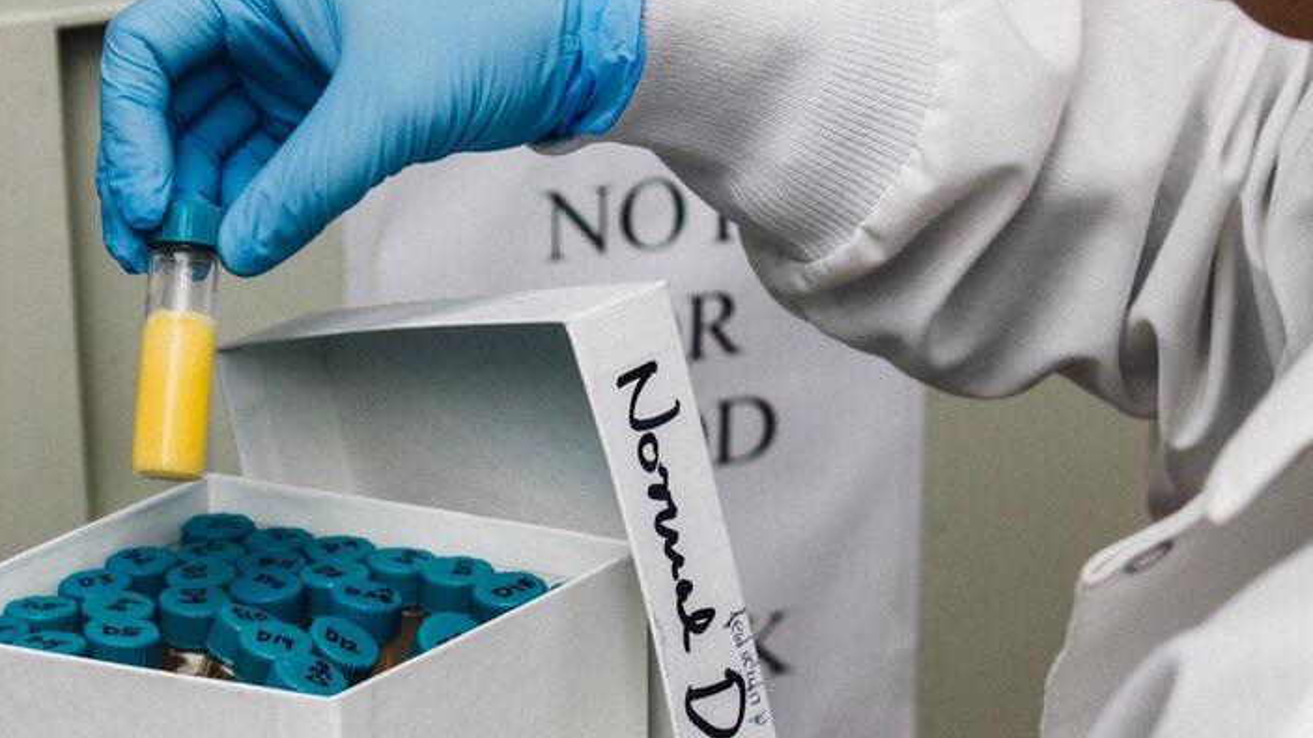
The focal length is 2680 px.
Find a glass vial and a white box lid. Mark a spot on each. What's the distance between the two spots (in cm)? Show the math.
Glass vial: at (178, 342), depth ≈ 55.5 cm
White box lid: at (561, 468), depth ≈ 60.0 cm
Gap across the image ≈ 8.6 cm
Depth gap = 60.0 - 55.5 = 4.5 cm
Straight-line distance = √(gap across the image² + depth gap²) = √(8.6² + 4.5²) = 9.7 cm
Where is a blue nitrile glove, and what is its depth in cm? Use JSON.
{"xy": [353, 71], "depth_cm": 58.1}
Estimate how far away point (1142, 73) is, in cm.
60.3
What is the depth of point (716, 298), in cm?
74.3
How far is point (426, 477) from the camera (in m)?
0.63
